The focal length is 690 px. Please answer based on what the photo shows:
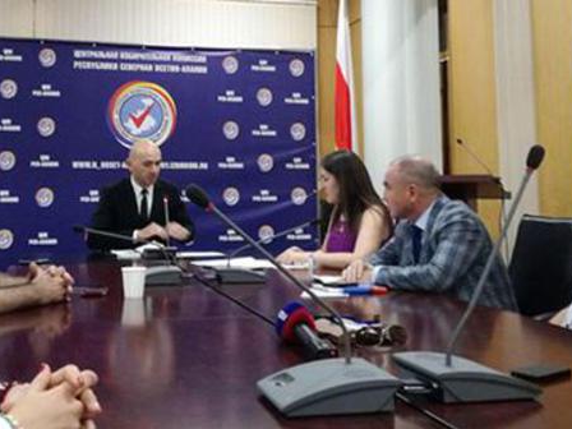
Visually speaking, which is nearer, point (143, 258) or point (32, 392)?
point (32, 392)

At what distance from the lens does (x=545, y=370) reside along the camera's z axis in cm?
109

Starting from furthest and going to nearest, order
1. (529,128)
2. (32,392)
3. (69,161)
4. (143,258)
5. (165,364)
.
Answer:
(69,161) > (529,128) > (143,258) > (165,364) > (32,392)

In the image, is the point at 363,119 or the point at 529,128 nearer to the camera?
the point at 529,128

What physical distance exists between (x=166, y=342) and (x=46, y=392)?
18.4 inches

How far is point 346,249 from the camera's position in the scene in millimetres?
3296

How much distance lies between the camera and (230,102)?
5.54m

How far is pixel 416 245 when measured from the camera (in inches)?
102

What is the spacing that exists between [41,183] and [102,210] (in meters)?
1.21

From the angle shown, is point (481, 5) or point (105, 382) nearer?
point (105, 382)

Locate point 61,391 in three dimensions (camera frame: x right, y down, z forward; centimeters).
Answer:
(-30, 24, 93)

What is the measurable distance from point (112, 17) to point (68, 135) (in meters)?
1.05

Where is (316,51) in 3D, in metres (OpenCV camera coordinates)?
(0.25, -1.37, 5.82)

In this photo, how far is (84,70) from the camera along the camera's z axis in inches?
209

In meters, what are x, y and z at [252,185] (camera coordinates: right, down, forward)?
(-0.27, -0.23, 5.53)

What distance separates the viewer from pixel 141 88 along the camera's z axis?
5.43 m

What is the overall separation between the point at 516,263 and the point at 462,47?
2.57 m

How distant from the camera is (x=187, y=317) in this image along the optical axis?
1.72 m

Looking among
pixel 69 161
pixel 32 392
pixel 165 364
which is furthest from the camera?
pixel 69 161

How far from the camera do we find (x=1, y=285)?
2490 millimetres

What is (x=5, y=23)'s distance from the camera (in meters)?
5.31

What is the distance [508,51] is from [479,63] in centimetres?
46

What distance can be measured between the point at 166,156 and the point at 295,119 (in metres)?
1.09
